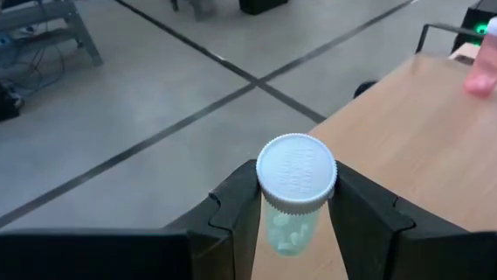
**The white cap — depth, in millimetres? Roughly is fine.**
Roughly 90 millimeters.

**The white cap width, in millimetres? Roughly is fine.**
Approximately 25 millimeters.

